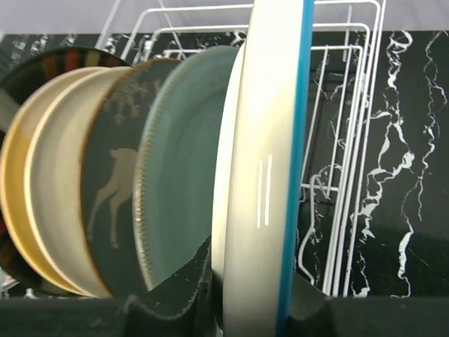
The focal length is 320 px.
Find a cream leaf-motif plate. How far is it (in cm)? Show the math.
Pixel: (52, 167)
Endpoints: (63, 277), (80, 79)
Apparent size = √((80 − 63)² + (277 − 79)²) = 199 px
Actual size ≈ 14.5 cm
Distance = focal length × actual size ÷ apparent size = 320 × 14.5 ÷ 199 = 23.3 cm
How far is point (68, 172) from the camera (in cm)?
23.3
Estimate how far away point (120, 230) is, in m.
0.208
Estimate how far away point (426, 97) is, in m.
0.375
